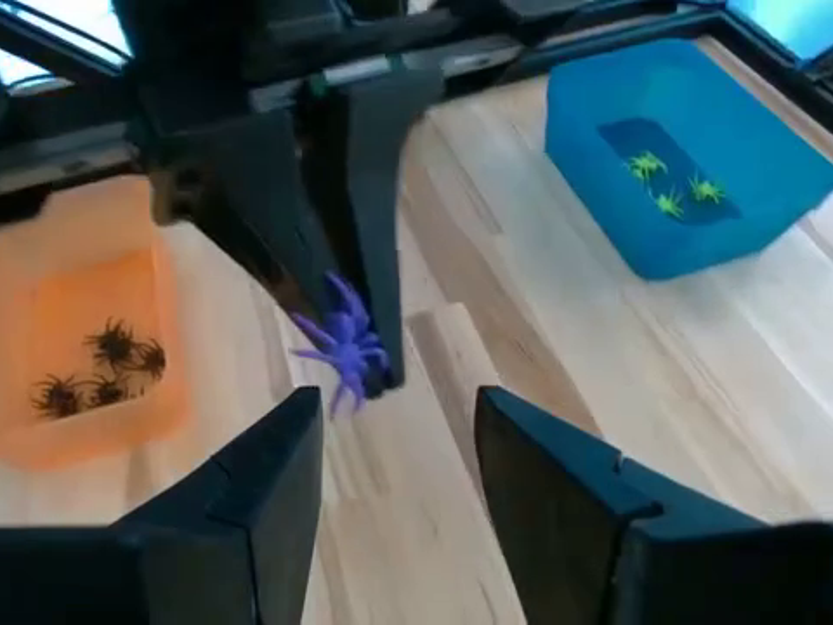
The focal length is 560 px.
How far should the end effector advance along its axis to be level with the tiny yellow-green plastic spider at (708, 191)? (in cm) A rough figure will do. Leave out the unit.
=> 36
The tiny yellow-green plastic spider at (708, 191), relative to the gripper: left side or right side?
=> right
